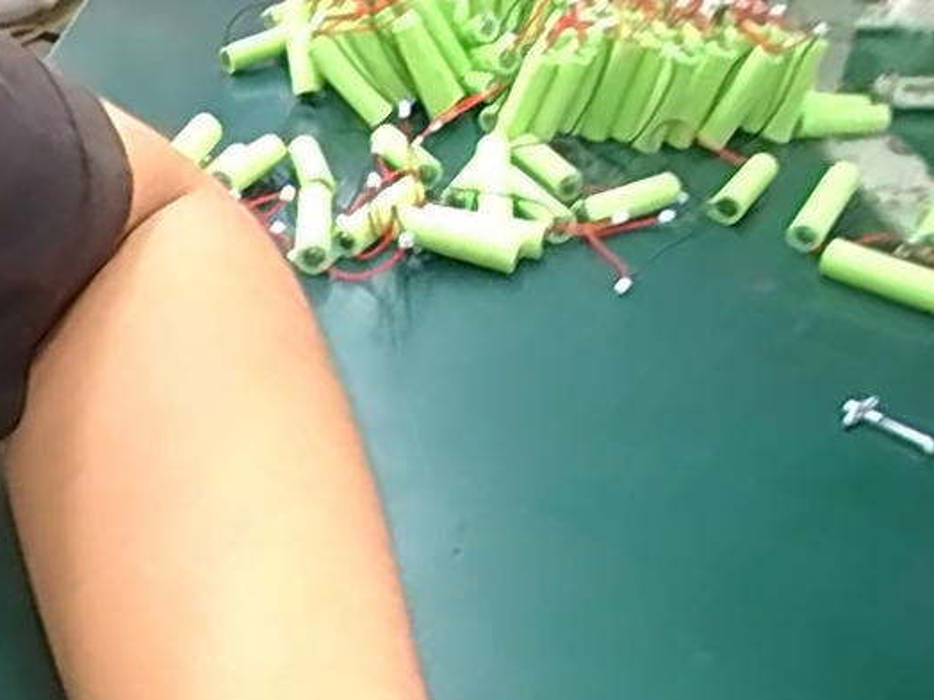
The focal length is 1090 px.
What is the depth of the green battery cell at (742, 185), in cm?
48.9
